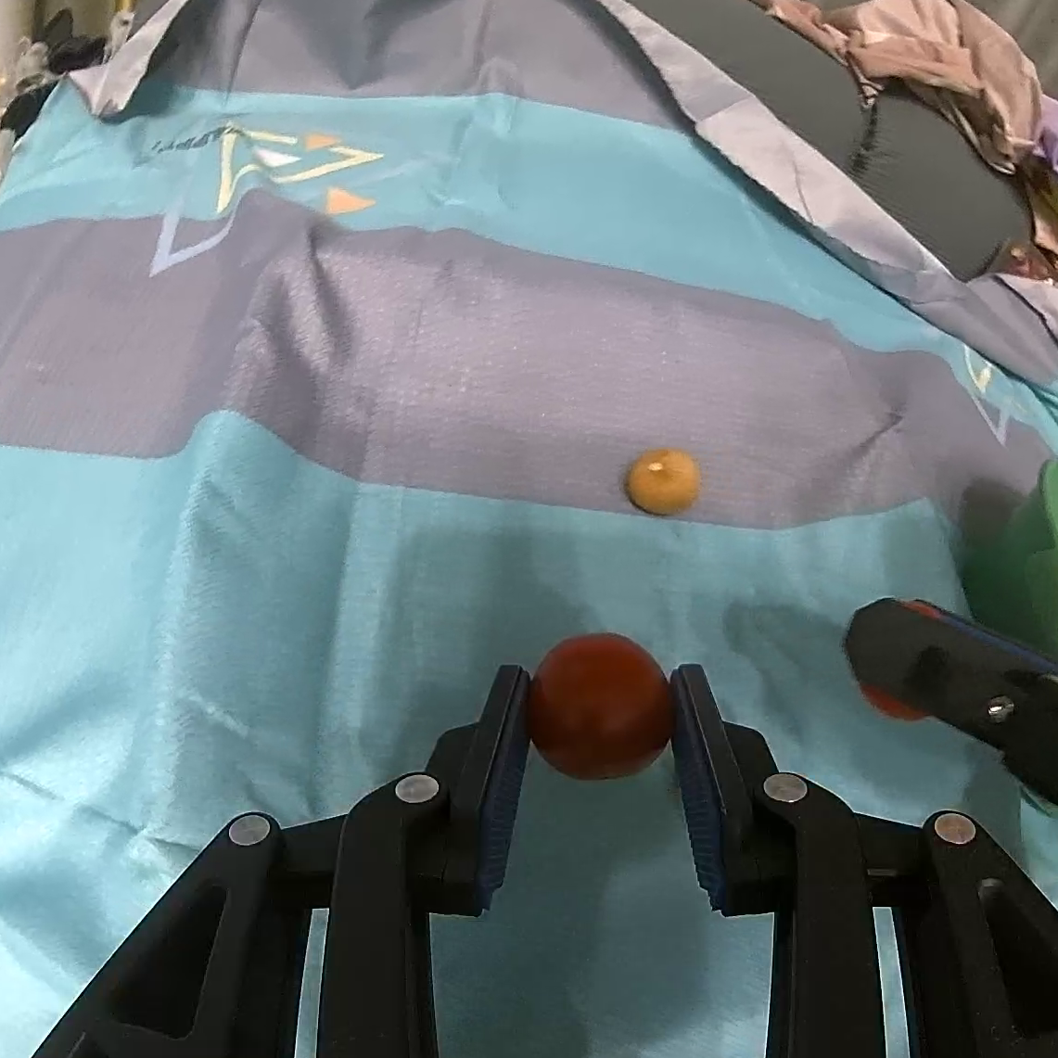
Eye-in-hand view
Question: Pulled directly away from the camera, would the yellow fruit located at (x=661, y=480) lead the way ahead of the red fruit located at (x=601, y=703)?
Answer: yes

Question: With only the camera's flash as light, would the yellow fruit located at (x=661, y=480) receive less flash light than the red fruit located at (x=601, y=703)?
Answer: yes

